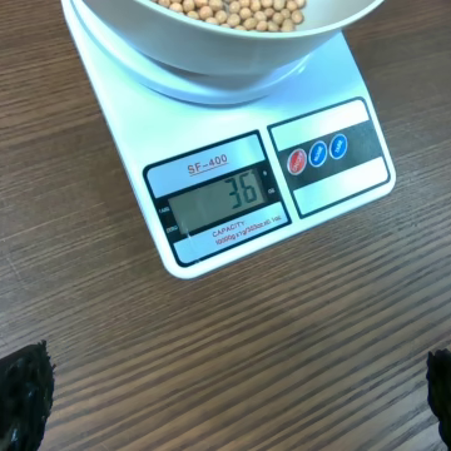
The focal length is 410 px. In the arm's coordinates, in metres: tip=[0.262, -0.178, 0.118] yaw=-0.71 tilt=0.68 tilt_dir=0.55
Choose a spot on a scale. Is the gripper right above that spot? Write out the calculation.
Scale: at (256, 157)
Going straight down, the gripper lands at: (191, 331)
Error right in the picture ≈ 0.030 m
Error up in the picture ≈ 0.094 m
Picture right, in the arm's axes = (cos(yaw), sin(yaw)) = (cos(-0.71), sin(-0.71)) = (0.758, -0.652)
Picture up, in the arm's axes = (-sin(yaw), cos(yaw)) = (0.652, 0.758)
Move = error right × picture right + error up × picture up = 0.030 × (0.758, -0.652) + 0.094 × (0.652, 0.758) = (0.084, 0.052) m
Goal = tip + move = (0.262, -0.178) + (0.084, 0.052) = (0.346, -0.126) m
Length of the move = √(0.084² + 0.052²) = 0.099 m
Lined up (within 0.02 m)? 0.099 ≥ 0.02, so no
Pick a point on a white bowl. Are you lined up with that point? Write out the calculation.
White bowl: at (201, 48)
Going straight down, the gripper lands at: (191, 331)
Error right in the picture ≈ -0.009 m (as if seen from straight overhead; perspective puts the point's pixel right of the landing spot)
Error up in the picture ≈ 0.110 m
Picture right, in the arm's axes = (cos(yaw), sin(yaw)) = (cos(-0.71), sin(-0.71)) = (0.758, -0.652)
Picture up, in the arm's axes = (-sin(yaw), cos(yaw)) = (0.652, 0.758)
Move = error right × picture right + error up × picture up = -0.009 × (0.758, -0.652) + 0.110 × (0.652, 0.758) = (0.065, 0.089) m
Goal = tip + move = (0.262, -0.178) + (0.065, 0.089) = (0.327, -0.089) m
Length of the move = √(0.065² + 0.089²) = 0.110 m
Lined up (within 0.02 m)? 0.110 ≥ 0.02, so no
